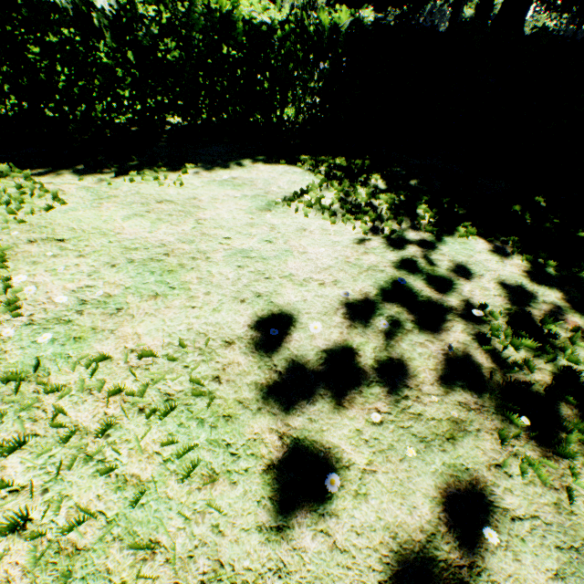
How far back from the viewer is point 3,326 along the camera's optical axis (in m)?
2.09

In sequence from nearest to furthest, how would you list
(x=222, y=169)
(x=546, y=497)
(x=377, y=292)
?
(x=546, y=497)
(x=377, y=292)
(x=222, y=169)

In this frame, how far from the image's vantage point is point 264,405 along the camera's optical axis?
5.98 ft

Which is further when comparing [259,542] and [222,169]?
[222,169]

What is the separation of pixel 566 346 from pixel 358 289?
5.33 feet

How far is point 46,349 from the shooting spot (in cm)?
199

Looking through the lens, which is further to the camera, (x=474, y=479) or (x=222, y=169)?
(x=222, y=169)

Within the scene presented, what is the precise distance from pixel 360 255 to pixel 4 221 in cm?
373

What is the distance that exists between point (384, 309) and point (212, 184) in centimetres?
318

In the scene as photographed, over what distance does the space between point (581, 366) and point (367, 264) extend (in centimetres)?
183

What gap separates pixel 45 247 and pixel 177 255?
4.01ft

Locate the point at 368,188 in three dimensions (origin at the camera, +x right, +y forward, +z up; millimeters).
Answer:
(1212, 4645, 1647)

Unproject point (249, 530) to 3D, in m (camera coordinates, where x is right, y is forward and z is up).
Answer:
(-0.20, 1.37, -1.12)

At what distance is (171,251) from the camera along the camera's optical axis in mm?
2896

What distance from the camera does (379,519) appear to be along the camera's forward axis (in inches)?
55.4

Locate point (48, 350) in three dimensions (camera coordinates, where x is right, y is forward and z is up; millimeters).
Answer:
(-1654, 1986, -400)

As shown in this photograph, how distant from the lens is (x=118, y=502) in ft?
4.67

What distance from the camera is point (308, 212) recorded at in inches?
149

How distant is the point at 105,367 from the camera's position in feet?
6.37

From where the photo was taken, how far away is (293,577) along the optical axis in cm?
126

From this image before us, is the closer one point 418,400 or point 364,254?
point 418,400

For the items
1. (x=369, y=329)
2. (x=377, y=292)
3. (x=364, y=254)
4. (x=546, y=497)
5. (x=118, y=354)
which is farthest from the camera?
(x=364, y=254)

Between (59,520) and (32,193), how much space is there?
3.51 m
